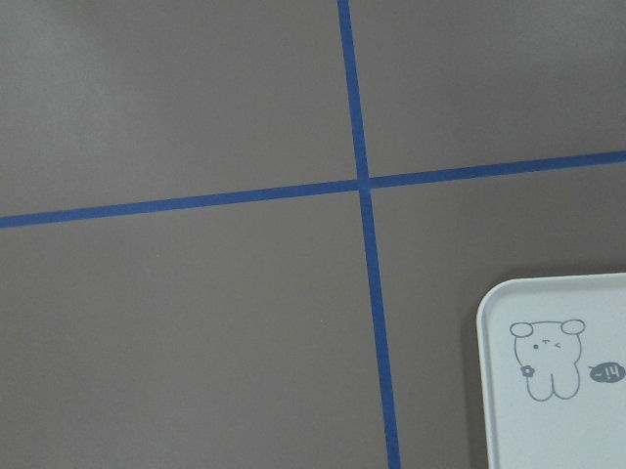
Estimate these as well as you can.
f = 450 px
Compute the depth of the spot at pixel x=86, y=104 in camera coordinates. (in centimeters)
That's 41.2 cm.
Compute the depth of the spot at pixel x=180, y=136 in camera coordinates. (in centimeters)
That's 40.4 cm.
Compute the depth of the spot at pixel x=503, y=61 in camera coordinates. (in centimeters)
That's 39.8 cm.
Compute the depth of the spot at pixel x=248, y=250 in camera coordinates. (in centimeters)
That's 39.1 cm.
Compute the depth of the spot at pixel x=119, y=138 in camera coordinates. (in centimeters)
That's 40.7 cm.
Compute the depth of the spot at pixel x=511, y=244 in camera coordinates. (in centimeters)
That's 38.1 cm.
